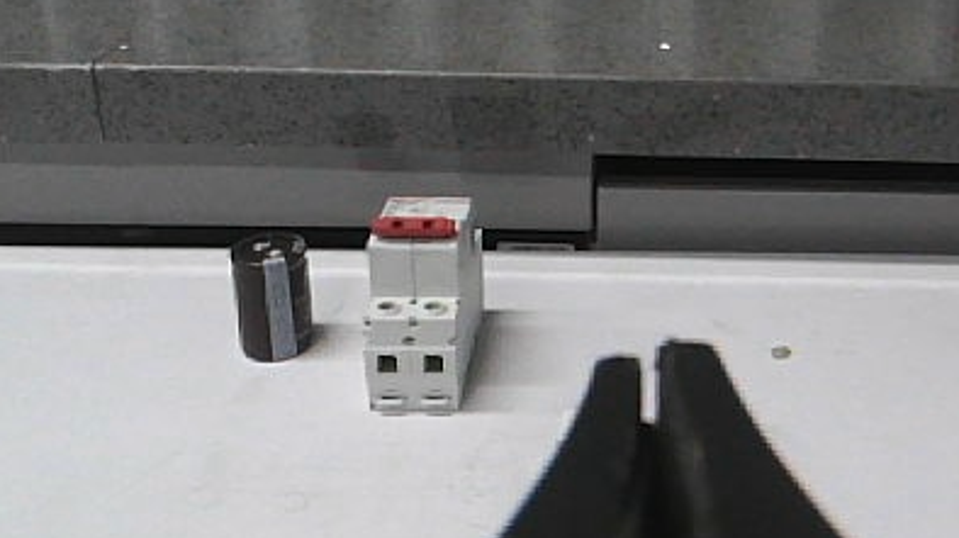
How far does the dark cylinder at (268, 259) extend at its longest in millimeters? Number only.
50

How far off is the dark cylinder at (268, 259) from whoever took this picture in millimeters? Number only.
476

